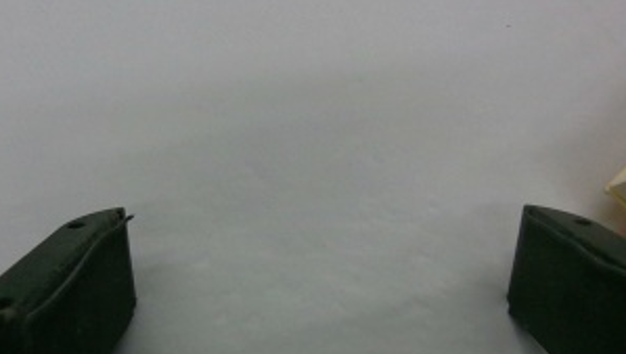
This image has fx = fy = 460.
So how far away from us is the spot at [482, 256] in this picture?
~0.108 m
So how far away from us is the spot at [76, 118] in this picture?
~0.122 m
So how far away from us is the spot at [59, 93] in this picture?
~0.126 m
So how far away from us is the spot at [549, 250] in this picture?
~0.079 m
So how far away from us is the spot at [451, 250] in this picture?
~0.108 m
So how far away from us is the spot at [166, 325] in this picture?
~0.095 m
